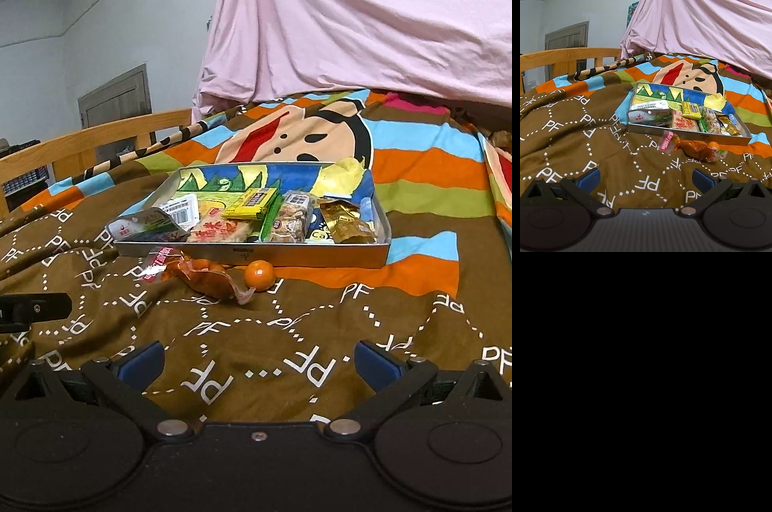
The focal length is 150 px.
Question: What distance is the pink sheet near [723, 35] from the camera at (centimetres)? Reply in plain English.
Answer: Looks like 61.3 cm.

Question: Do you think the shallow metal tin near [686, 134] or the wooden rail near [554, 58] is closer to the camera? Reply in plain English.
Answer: The shallow metal tin.

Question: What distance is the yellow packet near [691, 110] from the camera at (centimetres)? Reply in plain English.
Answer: Estimated at 38.5 cm.

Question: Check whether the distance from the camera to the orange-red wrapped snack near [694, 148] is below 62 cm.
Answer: yes

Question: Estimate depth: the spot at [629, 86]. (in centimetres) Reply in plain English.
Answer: Roughly 45.7 cm from the viewpoint.

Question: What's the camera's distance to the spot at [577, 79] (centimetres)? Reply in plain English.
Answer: About 46.4 cm from the camera.

